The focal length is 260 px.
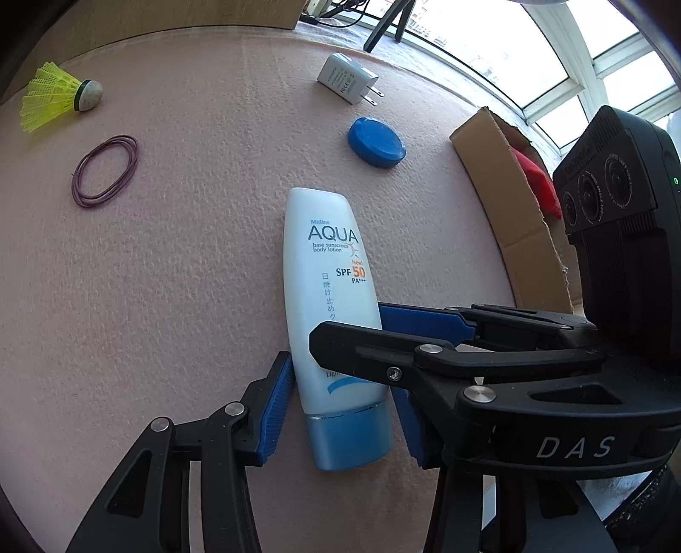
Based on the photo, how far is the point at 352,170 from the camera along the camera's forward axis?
0.175 m

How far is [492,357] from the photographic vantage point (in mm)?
63

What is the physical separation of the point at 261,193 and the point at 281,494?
0.548 feet

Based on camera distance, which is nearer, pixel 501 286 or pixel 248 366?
pixel 248 366

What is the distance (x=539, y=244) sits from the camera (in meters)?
0.192

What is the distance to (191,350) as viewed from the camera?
10.6 cm

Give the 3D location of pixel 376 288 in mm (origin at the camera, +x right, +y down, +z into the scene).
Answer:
(21, -1, 158)

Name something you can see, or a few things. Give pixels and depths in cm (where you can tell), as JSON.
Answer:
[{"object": "white charger plug", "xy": [350, 84], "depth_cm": 18.0}, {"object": "yellow shuttlecock", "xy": [55, 96]}, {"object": "white AQUA sunscreen tube", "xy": [326, 277], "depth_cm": 11.6}, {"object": "cardboard box", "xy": [524, 204], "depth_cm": 19.7}, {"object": "pink felt mat", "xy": [192, 255], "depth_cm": 11.6}, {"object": "blue round lid", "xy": [377, 141], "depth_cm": 17.7}]

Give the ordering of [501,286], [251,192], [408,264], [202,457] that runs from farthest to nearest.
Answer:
1. [501,286]
2. [408,264]
3. [251,192]
4. [202,457]

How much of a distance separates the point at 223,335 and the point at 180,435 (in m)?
0.058

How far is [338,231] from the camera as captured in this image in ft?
0.418

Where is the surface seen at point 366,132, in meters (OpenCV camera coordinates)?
(0.019, -0.121, 0.175)

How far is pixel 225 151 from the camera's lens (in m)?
0.136

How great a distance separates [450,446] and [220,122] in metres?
0.206

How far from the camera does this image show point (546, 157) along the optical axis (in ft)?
2.123

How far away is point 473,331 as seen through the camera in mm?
116

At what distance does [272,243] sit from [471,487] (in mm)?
136

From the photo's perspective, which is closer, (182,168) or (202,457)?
(202,457)
